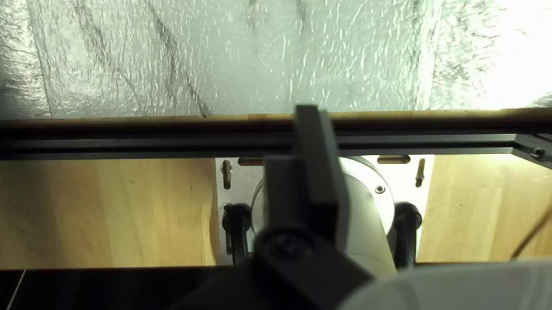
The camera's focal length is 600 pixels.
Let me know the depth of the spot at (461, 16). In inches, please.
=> 18.0 in
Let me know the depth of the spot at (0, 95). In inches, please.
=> 18.8 in
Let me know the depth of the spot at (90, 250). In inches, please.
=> 22.7 in
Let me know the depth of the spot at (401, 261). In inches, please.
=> 22.1 in
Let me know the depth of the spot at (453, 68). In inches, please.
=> 18.9 in
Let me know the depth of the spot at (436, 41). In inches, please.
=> 18.4 in
